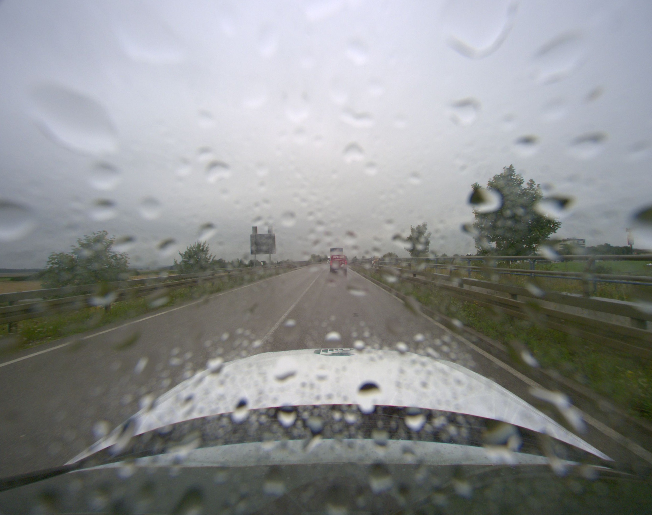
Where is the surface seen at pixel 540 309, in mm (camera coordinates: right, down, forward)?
(3365, 843, 3914)

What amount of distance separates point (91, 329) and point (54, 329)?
662 mm

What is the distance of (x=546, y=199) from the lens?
13.0 meters

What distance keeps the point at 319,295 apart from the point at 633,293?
877 cm

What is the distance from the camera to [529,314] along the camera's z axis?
162 inches

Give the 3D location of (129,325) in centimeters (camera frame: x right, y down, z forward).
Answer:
(-471, 160, 570)

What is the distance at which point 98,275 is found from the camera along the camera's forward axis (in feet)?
38.8

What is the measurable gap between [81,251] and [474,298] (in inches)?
657

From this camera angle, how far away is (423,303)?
289 inches

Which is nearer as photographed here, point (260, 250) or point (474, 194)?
point (474, 194)

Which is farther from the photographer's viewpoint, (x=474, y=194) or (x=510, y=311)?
(x=474, y=194)

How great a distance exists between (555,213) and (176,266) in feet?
103

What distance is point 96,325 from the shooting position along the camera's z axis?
5762 millimetres

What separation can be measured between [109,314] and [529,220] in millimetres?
18427

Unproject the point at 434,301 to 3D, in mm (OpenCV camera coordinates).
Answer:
(2848, 1227, 6723)

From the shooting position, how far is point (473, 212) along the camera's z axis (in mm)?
15838

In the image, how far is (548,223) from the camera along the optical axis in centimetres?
1289

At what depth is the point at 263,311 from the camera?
7.06m

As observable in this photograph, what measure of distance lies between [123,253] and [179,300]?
22.3 feet

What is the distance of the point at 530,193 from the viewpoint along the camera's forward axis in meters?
13.7

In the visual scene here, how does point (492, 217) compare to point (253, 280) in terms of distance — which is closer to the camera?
point (492, 217)

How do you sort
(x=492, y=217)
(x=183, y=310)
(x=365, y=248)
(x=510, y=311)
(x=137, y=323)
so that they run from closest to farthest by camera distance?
(x=510, y=311) < (x=137, y=323) < (x=183, y=310) < (x=492, y=217) < (x=365, y=248)

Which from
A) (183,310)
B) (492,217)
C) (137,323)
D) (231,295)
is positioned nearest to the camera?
(137,323)
